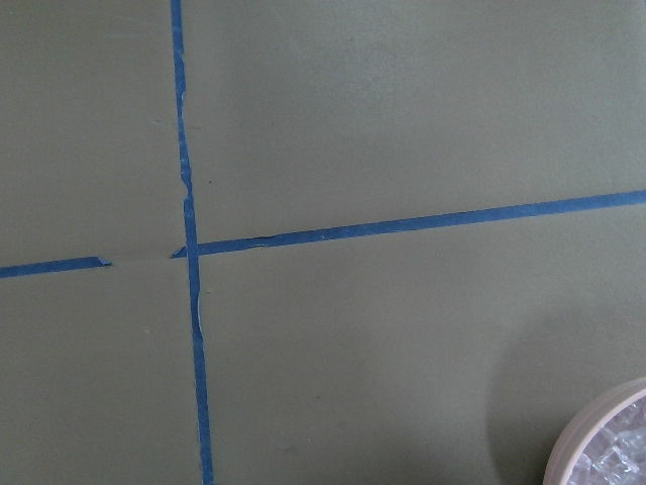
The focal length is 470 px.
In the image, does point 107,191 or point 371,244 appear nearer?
point 371,244

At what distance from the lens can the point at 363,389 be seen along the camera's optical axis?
381 mm

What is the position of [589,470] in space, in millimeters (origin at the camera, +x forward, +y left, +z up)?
(307, -176, -152)

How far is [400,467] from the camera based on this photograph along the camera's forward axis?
0.372m

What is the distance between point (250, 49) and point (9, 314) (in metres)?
0.321

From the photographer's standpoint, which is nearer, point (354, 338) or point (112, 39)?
point (354, 338)

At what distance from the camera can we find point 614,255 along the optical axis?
369mm

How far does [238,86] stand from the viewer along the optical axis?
0.413 metres

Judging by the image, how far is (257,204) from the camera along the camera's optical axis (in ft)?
1.319

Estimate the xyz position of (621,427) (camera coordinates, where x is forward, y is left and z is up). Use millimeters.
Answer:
(313, -200, -126)

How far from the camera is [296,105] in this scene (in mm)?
406

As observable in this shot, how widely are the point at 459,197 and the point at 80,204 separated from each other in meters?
0.333

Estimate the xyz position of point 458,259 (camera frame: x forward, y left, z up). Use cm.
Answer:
(38.1, -11.0, -1.5)

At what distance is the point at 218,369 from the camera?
0.394 metres

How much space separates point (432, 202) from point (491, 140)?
70 mm

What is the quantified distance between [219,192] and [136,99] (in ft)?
0.384

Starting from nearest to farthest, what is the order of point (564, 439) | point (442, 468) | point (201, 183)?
point (564, 439)
point (442, 468)
point (201, 183)

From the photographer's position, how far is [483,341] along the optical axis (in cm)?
37.4

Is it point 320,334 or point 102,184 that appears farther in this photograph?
point 102,184

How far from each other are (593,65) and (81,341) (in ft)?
1.616

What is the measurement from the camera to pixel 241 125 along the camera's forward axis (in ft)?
1.344

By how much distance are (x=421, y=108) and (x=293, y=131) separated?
0.364 ft

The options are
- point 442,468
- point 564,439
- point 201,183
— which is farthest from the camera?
point 201,183
